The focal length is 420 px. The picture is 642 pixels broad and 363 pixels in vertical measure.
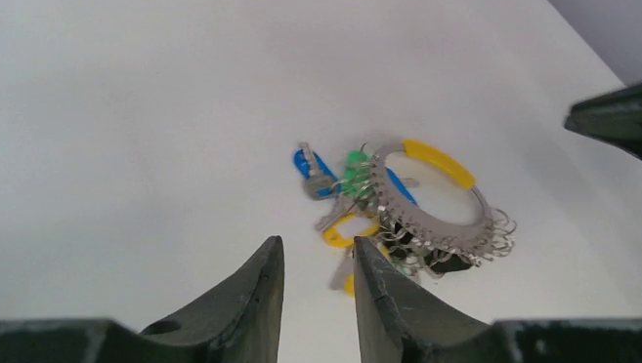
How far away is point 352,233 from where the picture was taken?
0.32 meters

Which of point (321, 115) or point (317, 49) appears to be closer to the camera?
point (321, 115)

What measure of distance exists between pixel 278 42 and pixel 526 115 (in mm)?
299

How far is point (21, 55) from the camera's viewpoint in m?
0.30

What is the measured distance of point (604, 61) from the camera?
0.70m

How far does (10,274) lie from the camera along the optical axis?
0.23 meters

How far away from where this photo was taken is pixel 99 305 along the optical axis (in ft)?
0.77

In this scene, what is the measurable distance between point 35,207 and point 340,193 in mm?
204

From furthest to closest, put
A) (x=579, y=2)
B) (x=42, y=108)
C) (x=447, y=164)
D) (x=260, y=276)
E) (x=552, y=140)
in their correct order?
(x=579, y=2) > (x=552, y=140) > (x=447, y=164) > (x=42, y=108) > (x=260, y=276)

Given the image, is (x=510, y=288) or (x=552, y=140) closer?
(x=510, y=288)

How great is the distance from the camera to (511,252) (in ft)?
1.21

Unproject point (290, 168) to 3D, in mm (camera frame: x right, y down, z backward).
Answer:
(-24, -10, -331)

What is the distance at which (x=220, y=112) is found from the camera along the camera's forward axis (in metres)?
0.34

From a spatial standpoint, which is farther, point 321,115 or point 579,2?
point 579,2

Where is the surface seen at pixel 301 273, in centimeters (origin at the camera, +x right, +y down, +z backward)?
(-1.3, 6.3, -28.8)

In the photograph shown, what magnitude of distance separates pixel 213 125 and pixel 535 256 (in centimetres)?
30.3

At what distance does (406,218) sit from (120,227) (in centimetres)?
20.6

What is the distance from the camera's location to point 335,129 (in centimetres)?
37.1

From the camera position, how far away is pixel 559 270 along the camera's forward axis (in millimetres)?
380

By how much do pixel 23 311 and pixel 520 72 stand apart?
563mm

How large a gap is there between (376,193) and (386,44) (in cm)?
20.8

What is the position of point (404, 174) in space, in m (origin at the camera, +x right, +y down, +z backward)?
(0.073, -0.006, -0.373)

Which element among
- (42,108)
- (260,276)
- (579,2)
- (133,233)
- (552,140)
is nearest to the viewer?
(260,276)
